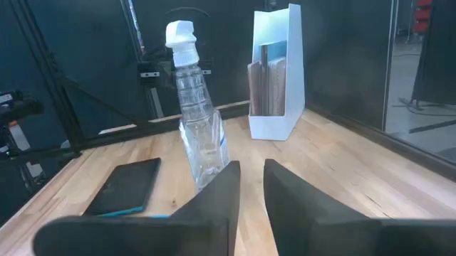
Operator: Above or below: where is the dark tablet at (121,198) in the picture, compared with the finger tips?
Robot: Below
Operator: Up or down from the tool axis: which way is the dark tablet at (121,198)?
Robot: Down
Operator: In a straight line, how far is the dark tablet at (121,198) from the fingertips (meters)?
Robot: Roughly 0.387 meters
